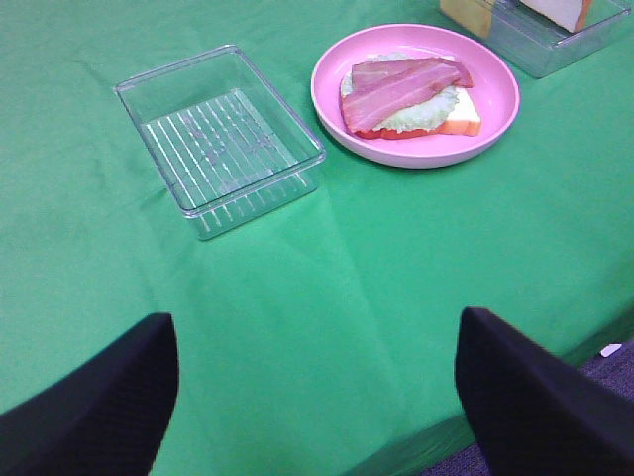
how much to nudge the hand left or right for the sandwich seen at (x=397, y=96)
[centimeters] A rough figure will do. Right by 9 cm.
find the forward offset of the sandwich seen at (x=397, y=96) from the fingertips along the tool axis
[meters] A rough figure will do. 0.40 m.
